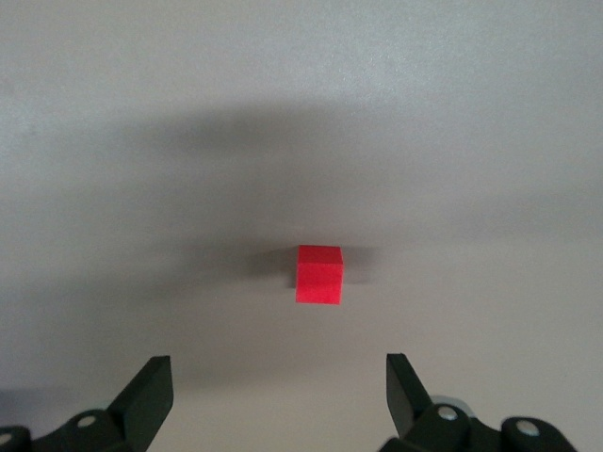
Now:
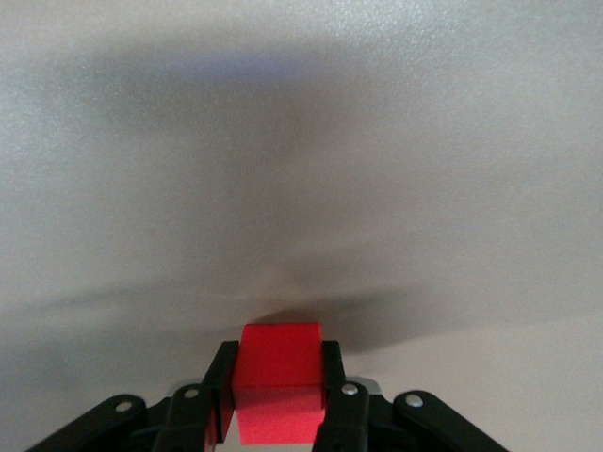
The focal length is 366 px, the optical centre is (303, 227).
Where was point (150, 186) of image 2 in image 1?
[266, 162]
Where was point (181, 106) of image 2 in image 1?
[289, 125]
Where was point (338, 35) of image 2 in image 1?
[366, 100]
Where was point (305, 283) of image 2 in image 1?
[336, 222]
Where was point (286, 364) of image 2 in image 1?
[325, 258]
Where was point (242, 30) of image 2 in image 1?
[324, 94]
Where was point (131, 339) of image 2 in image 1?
[235, 248]
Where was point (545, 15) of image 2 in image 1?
[457, 101]
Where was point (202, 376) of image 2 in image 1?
[269, 276]
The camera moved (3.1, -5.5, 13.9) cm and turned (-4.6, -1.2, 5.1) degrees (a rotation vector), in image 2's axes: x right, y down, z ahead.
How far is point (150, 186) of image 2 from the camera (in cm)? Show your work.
Match in image 1: (266, 162)
Lens distortion: small
Without the rotation = (266, 162) rotated by (4.6, 1.2, -5.1) degrees = (266, 135)
Shift in x = 266 - 150 = 116 px
Pixels from centre = 266 - 303 = -37 px
Depth = (focal length * move right - pixels from centre * move ahead) / shift = (366 * 3.1 - (-37) * 13.9) / 116 = (1134.6 - (-514.3)) / 116 = 1648.9 / 116 = 14.2 cm
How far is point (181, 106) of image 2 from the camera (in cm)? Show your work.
Match in image 1: (289, 125)
Lens distortion: small
Without the rotation = (289, 125) rotated by (4.6, 1.2, -5.1) degrees = (286, 94)
Shift in x = 286 - 181 = 105 px
Pixels from centre = 286 - 303 = -17 px
Depth = (focal length * move right - pixels from centre * move ahead) / shift = (366 * 3.1 - (-17) * 13.9) / 105 = (1134.6 - (-236.3)) / 105 = 1370.9 / 105 = 13.1 cm
